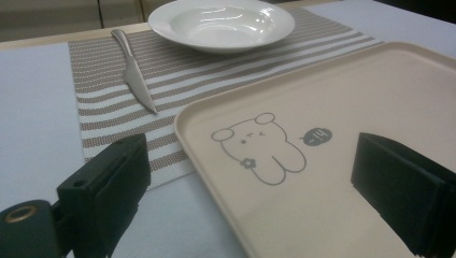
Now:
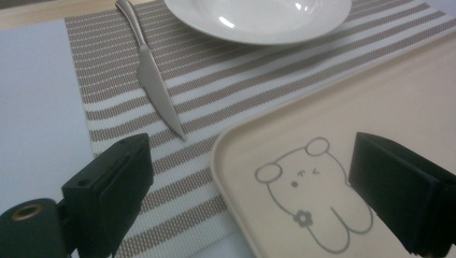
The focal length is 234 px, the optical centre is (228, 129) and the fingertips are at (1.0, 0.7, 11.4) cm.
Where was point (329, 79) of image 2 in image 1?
[279, 77]
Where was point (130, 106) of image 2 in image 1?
[115, 95]
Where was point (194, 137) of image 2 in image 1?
[164, 113]
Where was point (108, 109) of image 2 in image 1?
[96, 97]
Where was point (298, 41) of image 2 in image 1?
[257, 46]
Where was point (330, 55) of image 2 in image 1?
[282, 63]
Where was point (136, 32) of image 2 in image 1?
[125, 49]
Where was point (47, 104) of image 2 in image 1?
[46, 95]
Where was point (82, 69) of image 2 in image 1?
[78, 72]
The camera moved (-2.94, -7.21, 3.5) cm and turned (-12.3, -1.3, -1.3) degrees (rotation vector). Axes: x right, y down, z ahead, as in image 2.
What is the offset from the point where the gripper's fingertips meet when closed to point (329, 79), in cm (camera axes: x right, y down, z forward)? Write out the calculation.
Match in image 1: (279, 77)
Lens distortion: small
With the camera's turn undone = (279, 77) rotated by (12.3, 1.3, 1.3) degrees = (291, 22)
Shift in y = 22 − 79 = -57 px
Pixels from centre = 22 − 129 = -107 px
Depth = (focal length × move down − pixels from centre × move ahead) / shift = (234 × (-7.21) − (-107) × 3.5) / (-57) = (-1687.14 − (-374.5)) / (-57) = -1312.64 / (-57) = 23.0 cm
Right of the camera = (x − centre x) × depth / focal length = (329 − 228) × 23.0 / 234 = 9.9 cm
Down from the camera = (y − centre y) × depth / focal length = (79 − 129) × 23.0 / 234 = -4.9 cm
From the fingertips = (right, down, depth) − fingertips = (9.9, -4.9, 23.0) − (1.0, 0.7, 11.4) = (8.9, -5.6, 11.6) cm
Is that point where the fingertips would close? no
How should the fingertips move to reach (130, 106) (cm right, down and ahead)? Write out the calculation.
Match in image 1: (115, 95)
Lens distortion: small
With the camera's turn undone = (115, 95) rotated by (12.3, 1.3, 1.3) degrees = (117, 39)
Shift in y = 39 − 106 = -67 px
Pixels from centre = 39 − 129 = -90 px
Depth = (focal length × move down − pixels from centre × move ahead) / shift = (234 × (-7.21) − (-90) × 3.5) / (-67) = (-1687.14 − (-315)) / (-67) = -1372.14 / (-67) = 20.5 cm
Right of the camera = (x − centre x) × depth / focal length = (130 − 228) × 20.5 / 234 = -8.6 cm
Down from the camera = (y − centre y) × depth / focal length = (106 − 129) × 20.5 / 234 = -2.0 cm
From the fingertips = (right, down, depth) − fingertips = (-8.6, -2.0, 20.5) − (1.0, 0.7, 11.4) = (-9.6, -2.7, 9.1) cm
Is that point where the fingertips would close? no
